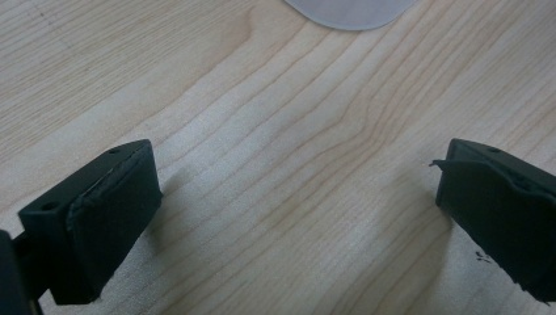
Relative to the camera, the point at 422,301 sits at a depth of 8.6 centimetres.
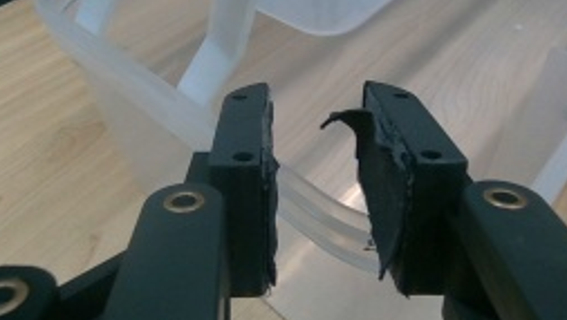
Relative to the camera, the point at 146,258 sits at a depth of 6.5 centimetres.
